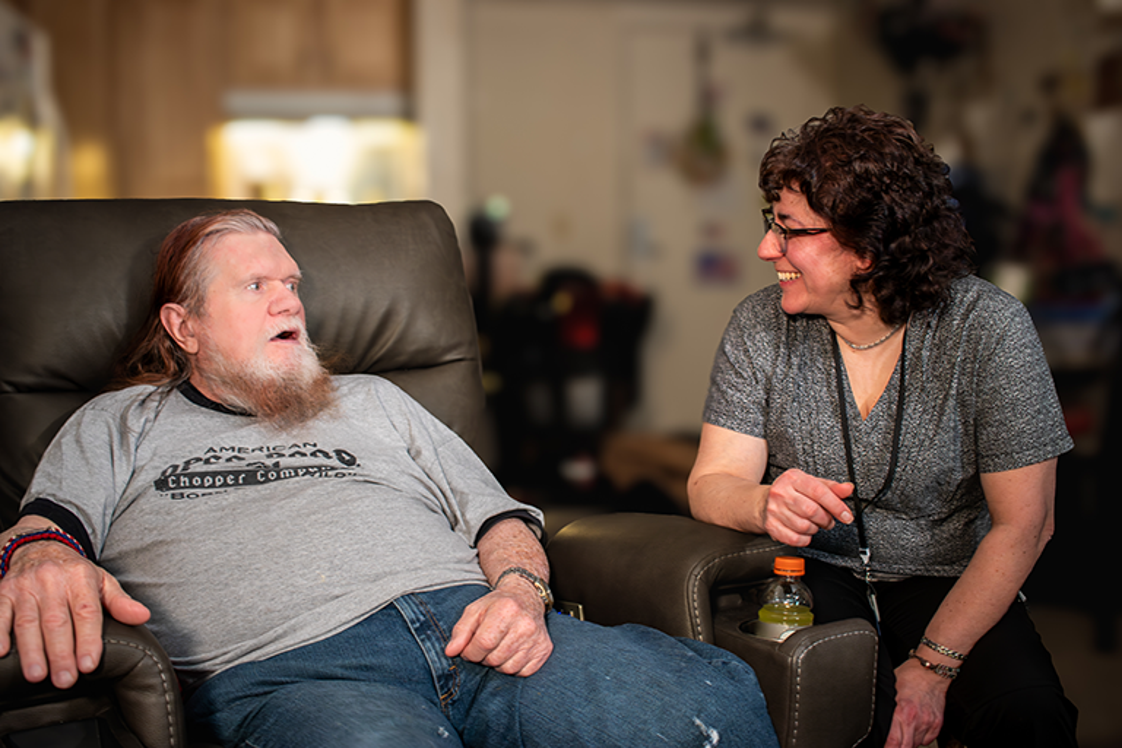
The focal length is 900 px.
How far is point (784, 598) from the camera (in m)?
1.255
